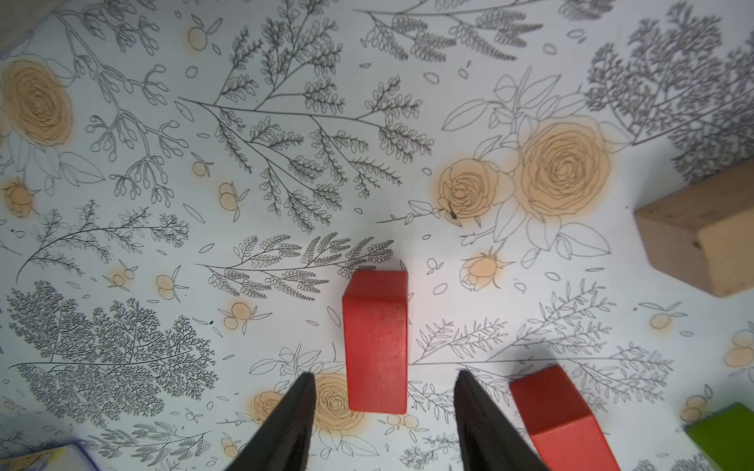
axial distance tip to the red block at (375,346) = 2.2 centimeters
